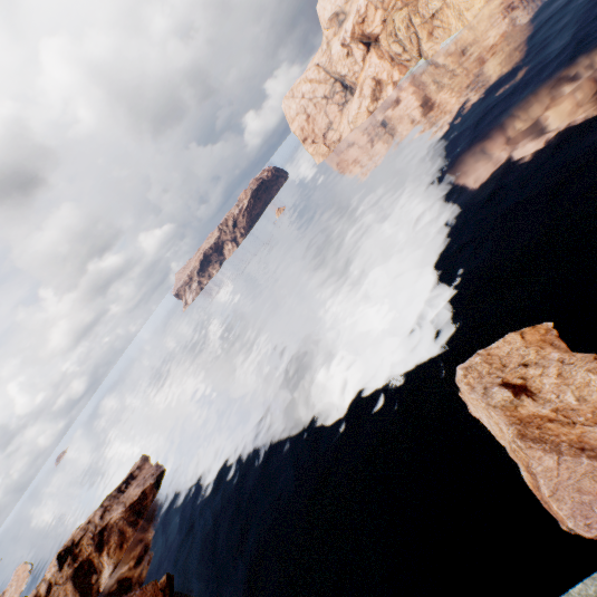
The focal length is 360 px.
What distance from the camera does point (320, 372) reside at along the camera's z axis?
51.0 metres

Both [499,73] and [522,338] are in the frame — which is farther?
[499,73]

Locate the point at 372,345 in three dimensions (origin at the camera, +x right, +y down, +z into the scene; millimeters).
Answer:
(9085, 5785, 45353)

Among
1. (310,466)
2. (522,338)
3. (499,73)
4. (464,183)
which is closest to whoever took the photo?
(522,338)

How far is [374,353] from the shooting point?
44068 millimetres

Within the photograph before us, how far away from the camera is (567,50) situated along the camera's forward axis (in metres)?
50.5

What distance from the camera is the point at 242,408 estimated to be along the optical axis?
64.0 meters

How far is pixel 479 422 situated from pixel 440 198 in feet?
117

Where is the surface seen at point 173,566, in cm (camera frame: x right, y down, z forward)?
(-1768, 3769, 5085)

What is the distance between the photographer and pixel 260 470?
4819 cm

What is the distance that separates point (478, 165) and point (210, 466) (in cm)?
6232

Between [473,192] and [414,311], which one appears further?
[473,192]

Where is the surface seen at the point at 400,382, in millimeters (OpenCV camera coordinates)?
(10401, 8589, 37932)

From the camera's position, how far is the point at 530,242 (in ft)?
116

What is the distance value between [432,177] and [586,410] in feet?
147

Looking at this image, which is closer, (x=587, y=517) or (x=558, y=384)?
(x=587, y=517)

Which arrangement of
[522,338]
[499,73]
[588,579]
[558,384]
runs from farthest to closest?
1. [499,73]
2. [522,338]
3. [558,384]
4. [588,579]

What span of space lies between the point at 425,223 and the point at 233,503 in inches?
1855

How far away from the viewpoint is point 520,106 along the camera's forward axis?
5147 cm

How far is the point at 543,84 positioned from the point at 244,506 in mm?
69110

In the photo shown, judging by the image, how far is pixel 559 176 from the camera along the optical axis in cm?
3763

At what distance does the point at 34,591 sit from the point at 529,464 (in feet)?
280

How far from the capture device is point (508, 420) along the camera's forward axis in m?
25.2
